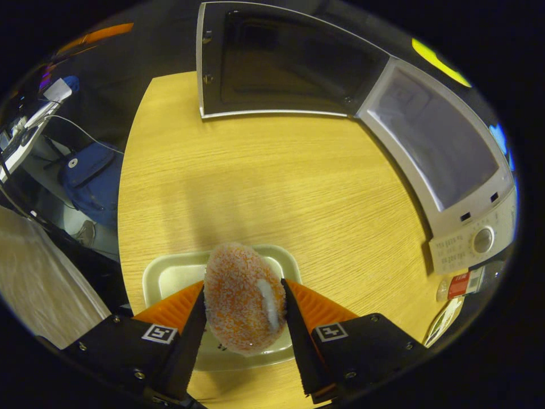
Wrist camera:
From pixel (276, 241), how far is the food at (243, 299)? Use a full sentence. Answer: Measured in 3D, the distance from pixel (276, 241) to the food at (243, 299) is 90 mm.
Depth estimate for the glossy pale tray at (168, 273), please. Use a full sentence. Answer: The distance between the lens and the glossy pale tray at (168, 273) is 140 mm.
Who's farther from the camera here, the food at (243, 299) or pixel (353, 278)? Use a full sentence. Answer: Of the food at (243, 299) and pixel (353, 278), the more remote from the camera is pixel (353, 278).
The glossy pale tray at (168, 273) is how far from pixel (292, 193)? Use a full sentence. Answer: The estimated distance from the glossy pale tray at (168, 273) to pixel (292, 193) is 168 mm.
